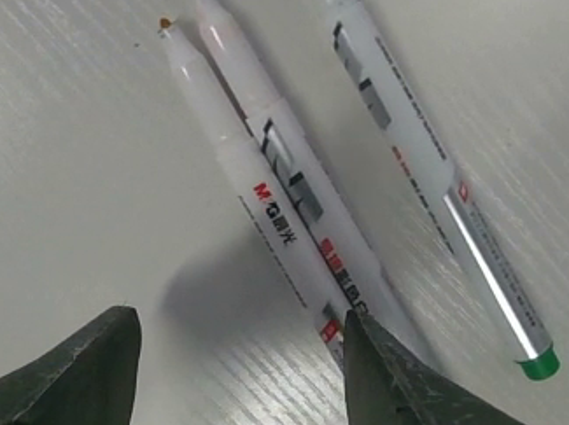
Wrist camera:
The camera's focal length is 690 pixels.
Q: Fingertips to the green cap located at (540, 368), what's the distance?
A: 6.7 cm from the fingertips.
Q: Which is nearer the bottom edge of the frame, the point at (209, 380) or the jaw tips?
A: The point at (209, 380) is nearer the bottom of the frame than the jaw tips.
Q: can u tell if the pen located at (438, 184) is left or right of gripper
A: Easy: right.
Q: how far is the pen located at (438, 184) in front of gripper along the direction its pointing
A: Something like 2.7 cm.
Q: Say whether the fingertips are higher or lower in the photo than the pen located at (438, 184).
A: In the photo, the fingertips appear lower than the pen located at (438, 184).
